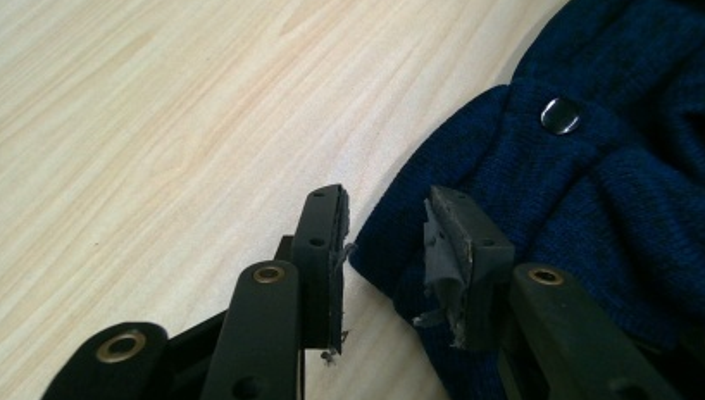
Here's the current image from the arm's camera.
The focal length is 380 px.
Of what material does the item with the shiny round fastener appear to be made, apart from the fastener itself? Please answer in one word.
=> Fabric
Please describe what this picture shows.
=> The open jaws of a dark gripper are positioned over a pale wood-grain surface, at the edge of a dark blue garment or cloth bearing a shiny round button.
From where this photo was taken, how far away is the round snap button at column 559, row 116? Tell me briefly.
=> About 0.135 m.
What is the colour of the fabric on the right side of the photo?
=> The fabric is dark blue.
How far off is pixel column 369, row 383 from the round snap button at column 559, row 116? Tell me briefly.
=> Approximately 0.116 m.
